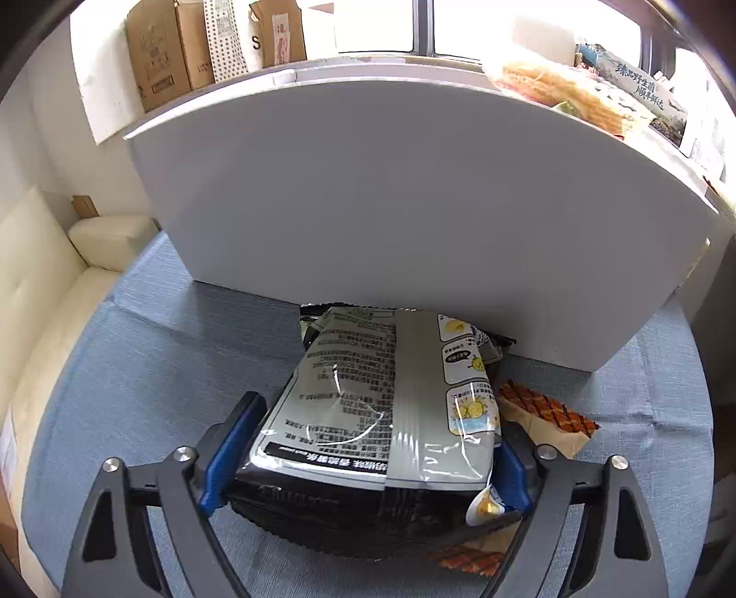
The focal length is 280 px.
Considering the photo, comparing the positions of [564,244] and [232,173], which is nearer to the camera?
[564,244]

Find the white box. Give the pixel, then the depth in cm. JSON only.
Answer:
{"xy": [391, 193], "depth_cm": 8.9}

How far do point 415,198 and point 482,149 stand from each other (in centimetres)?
2.9

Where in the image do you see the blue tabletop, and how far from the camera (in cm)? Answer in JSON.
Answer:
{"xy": [152, 368], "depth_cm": 14.4}

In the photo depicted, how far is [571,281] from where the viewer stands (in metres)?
0.088

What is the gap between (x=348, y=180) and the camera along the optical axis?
0.089 meters

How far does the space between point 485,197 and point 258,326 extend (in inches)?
5.38

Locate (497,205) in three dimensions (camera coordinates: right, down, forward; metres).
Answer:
(0.043, -0.036, 0.078)

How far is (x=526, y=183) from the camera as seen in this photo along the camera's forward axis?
0.068m

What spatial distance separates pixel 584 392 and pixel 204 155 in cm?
22.7

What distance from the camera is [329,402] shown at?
81 mm

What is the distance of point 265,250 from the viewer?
0.134m

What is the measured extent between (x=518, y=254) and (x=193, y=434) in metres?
0.170

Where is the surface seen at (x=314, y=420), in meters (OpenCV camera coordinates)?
(-0.014, 0.029, 0.077)

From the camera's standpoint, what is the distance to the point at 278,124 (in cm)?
7.7

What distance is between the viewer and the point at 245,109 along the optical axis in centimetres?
7.3

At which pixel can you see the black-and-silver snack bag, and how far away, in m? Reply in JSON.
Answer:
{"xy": [382, 414], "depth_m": 0.078}

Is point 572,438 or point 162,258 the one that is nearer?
point 572,438

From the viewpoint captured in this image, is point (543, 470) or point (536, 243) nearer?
point (543, 470)

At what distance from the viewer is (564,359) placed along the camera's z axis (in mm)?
126
